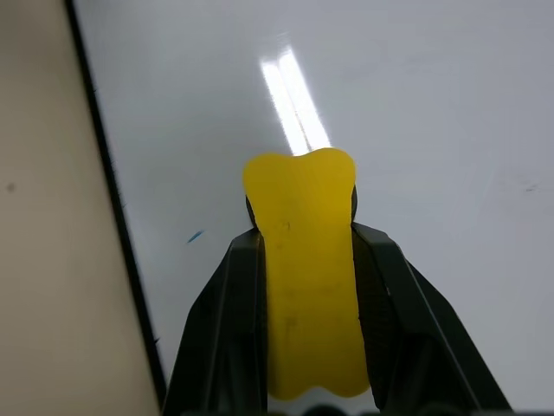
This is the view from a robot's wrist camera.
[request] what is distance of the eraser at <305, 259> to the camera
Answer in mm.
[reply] 89
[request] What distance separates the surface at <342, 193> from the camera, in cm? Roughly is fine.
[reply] 10
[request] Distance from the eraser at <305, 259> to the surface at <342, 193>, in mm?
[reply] 22
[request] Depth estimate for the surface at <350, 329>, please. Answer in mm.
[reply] 81
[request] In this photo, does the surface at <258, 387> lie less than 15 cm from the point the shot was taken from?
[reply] yes
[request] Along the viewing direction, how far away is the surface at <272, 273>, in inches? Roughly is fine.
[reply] 3
